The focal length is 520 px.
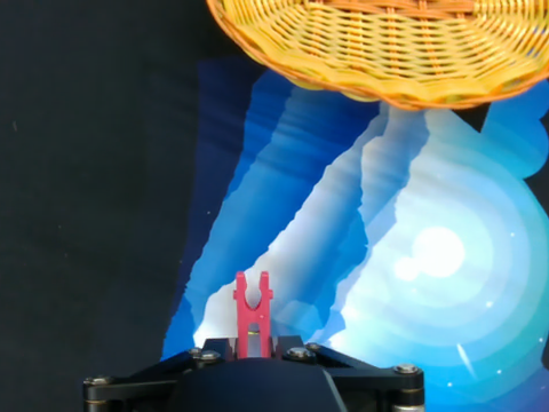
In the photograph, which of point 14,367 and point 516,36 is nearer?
point 14,367

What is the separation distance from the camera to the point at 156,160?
302mm

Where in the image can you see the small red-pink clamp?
[253, 308]

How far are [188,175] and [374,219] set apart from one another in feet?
0.368

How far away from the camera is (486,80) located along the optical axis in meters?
0.292

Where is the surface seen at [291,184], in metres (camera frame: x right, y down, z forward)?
(0.010, -0.012, 0.304)

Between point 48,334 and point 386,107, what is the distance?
0.235 metres

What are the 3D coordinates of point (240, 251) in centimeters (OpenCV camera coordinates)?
(-2.0, 2.6, 29.8)

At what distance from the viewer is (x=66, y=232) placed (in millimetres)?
294

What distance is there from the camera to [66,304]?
28.9 centimetres

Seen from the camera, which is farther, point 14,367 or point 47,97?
point 47,97

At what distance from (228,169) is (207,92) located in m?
0.049

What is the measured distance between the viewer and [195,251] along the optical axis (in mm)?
297

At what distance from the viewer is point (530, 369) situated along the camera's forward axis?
11.78 inches

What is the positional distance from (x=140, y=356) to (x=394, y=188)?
0.575 ft

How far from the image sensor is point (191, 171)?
30.2 centimetres

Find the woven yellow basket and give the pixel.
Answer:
[403,52]

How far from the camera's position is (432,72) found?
306 millimetres
